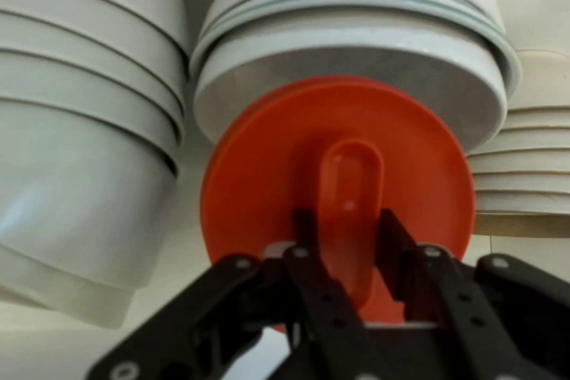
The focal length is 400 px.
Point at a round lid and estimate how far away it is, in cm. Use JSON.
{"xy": [335, 149], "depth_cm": 15.3}
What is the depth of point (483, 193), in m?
0.284
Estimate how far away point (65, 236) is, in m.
0.158
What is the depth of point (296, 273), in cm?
11.3
